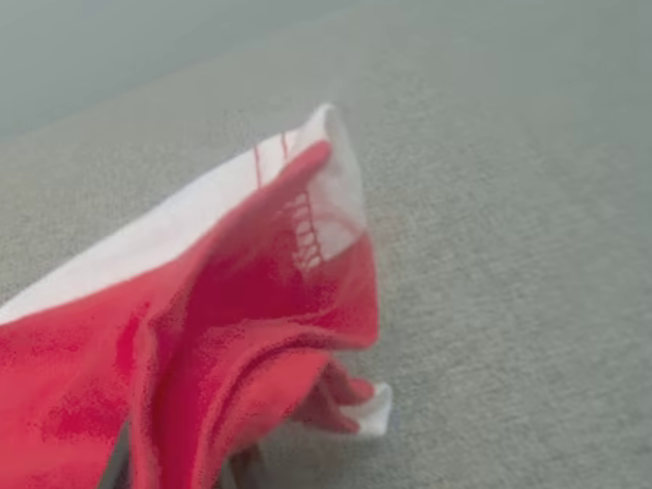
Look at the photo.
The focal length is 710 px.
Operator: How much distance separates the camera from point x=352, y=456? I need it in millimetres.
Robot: 149 mm
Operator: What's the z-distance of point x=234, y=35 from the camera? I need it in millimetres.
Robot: 618 mm
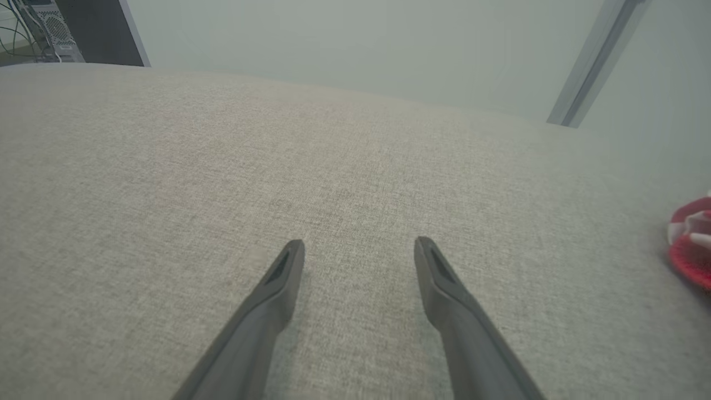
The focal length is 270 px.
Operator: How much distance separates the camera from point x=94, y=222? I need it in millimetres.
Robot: 129 mm
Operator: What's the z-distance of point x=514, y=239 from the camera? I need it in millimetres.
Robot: 134 mm
